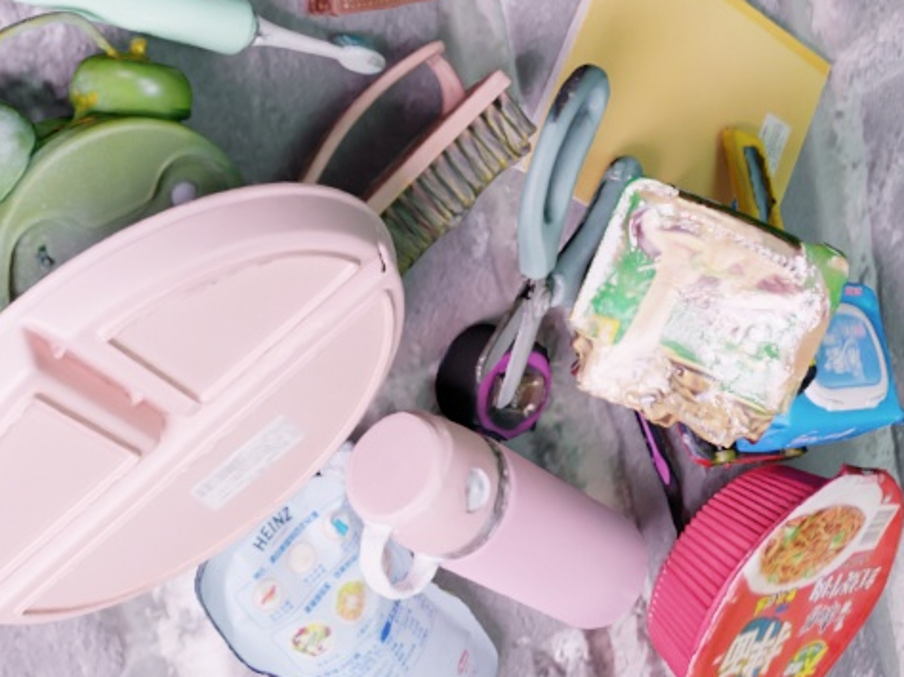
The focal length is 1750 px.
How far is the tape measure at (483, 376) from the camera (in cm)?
88.0
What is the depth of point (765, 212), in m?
0.958
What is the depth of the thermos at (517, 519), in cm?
86.3
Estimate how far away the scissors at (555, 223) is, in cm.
83.7
